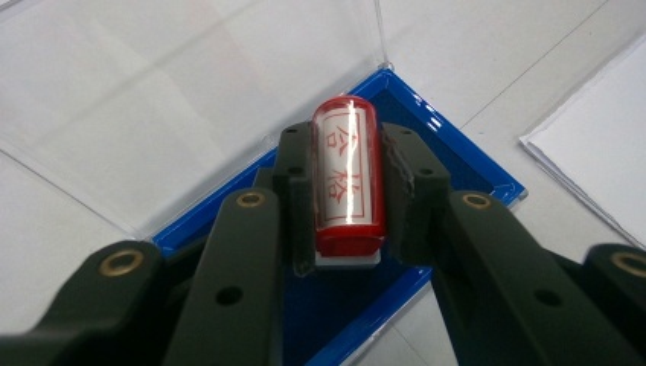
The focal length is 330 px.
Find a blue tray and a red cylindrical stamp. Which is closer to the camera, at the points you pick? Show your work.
Blue tray: at (342, 304), depth ~ 12.4 cm
Red cylindrical stamp: at (346, 154), depth ~ 10.2 cm
Depths: 10.2 < 12.4
Closer: red cylindrical stamp
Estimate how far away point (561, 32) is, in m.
0.18
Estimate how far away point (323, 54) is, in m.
0.18
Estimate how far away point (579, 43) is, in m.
0.18
